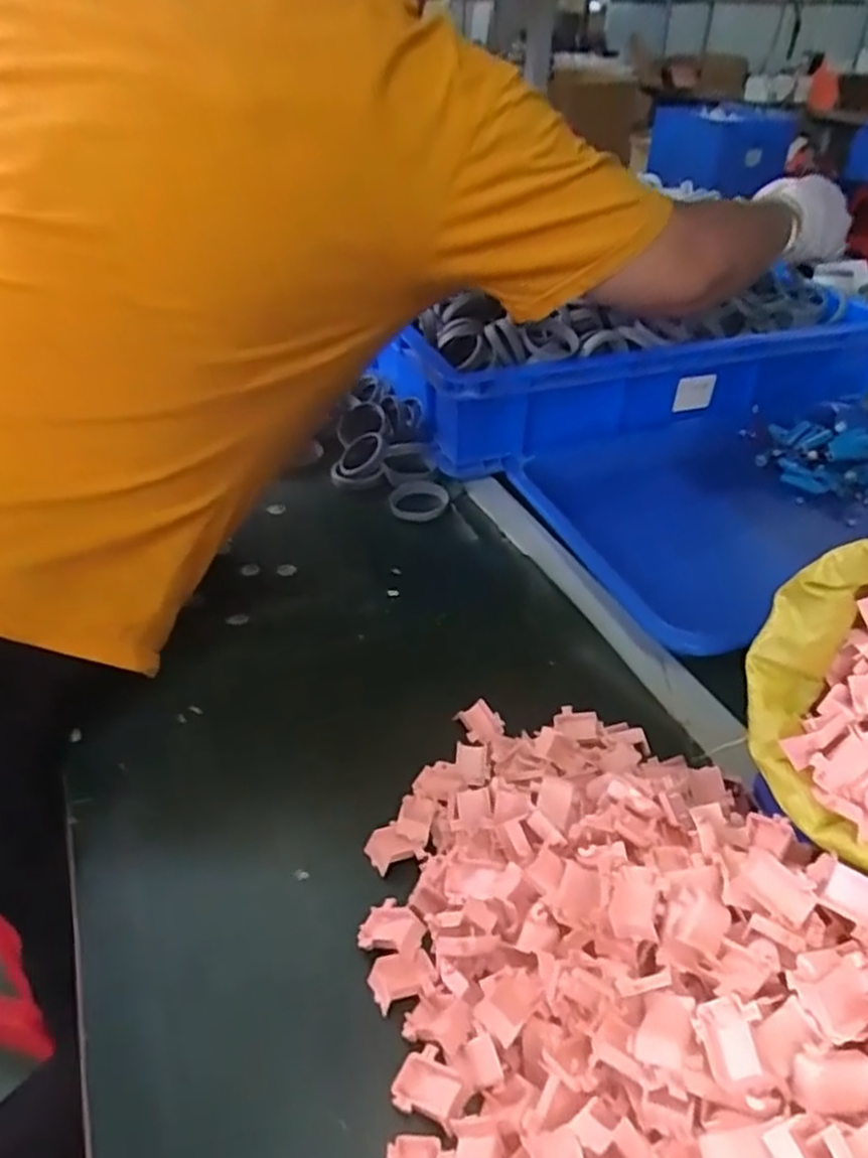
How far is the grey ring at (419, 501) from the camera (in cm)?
76.6
